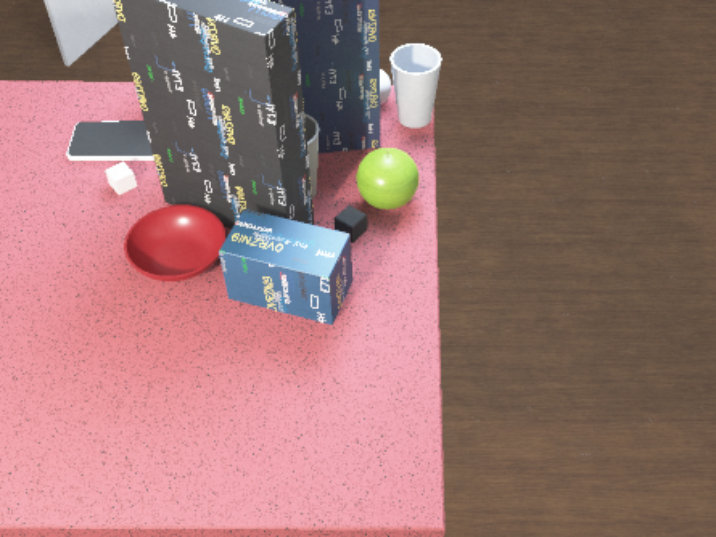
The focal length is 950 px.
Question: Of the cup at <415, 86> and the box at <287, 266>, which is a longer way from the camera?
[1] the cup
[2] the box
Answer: [1] the cup

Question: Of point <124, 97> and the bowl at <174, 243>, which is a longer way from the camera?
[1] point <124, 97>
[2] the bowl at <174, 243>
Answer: [1] point <124, 97>

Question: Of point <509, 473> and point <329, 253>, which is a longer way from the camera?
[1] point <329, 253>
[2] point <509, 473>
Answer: [2] point <509, 473>

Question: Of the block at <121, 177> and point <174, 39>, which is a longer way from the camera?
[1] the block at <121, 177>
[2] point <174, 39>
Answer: [1] the block at <121, 177>

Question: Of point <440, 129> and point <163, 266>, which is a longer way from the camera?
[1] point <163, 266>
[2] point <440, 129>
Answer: [2] point <440, 129>

